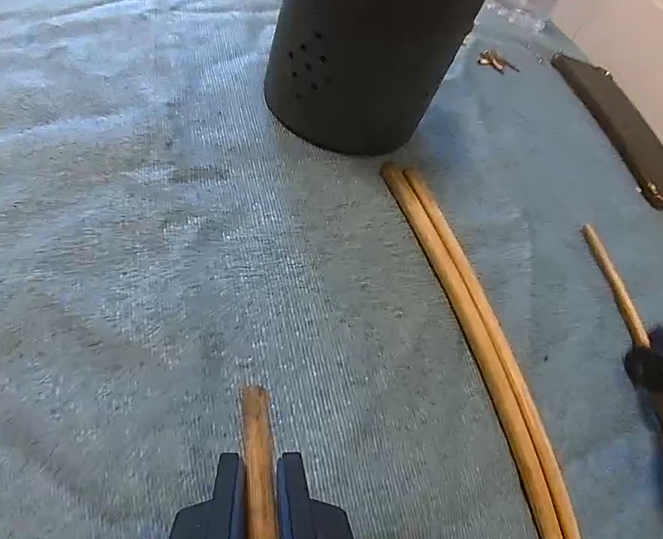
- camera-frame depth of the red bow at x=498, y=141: Not in this picture.
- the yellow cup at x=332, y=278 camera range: No yellow cup in this image.
